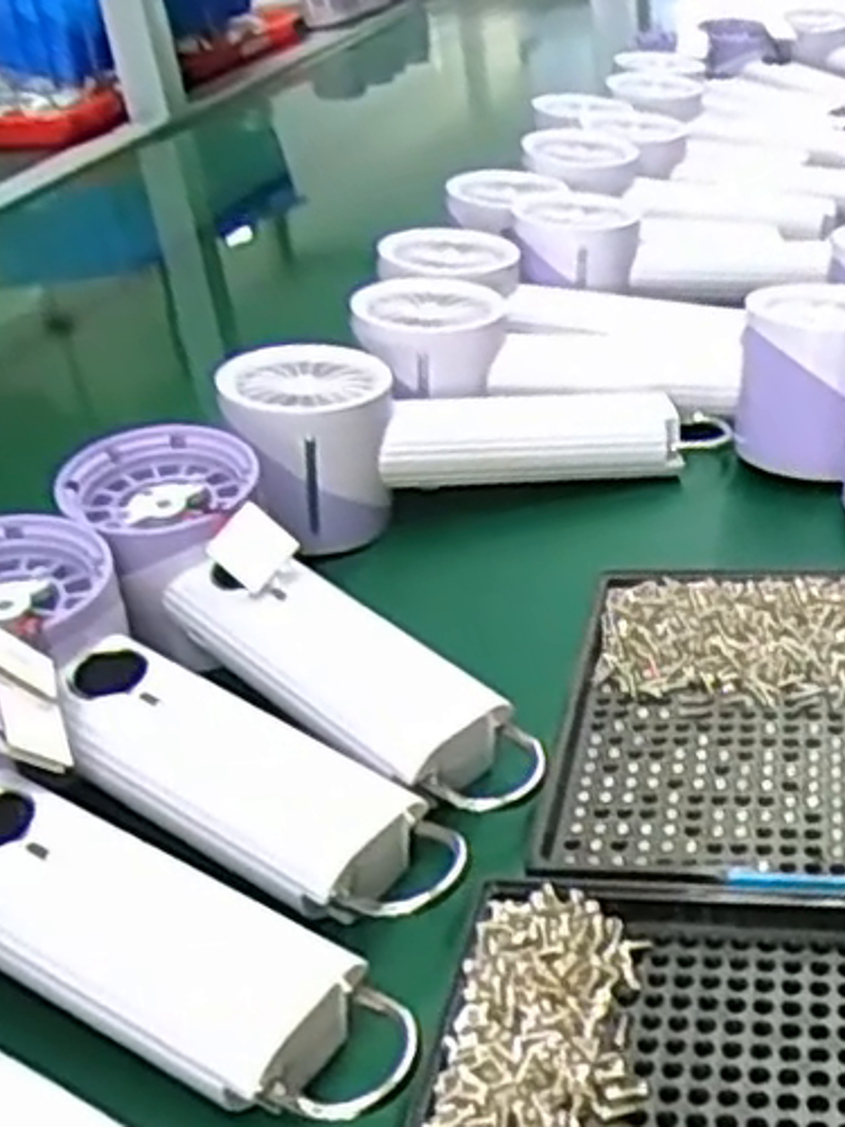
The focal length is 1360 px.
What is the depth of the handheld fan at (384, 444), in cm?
51.7
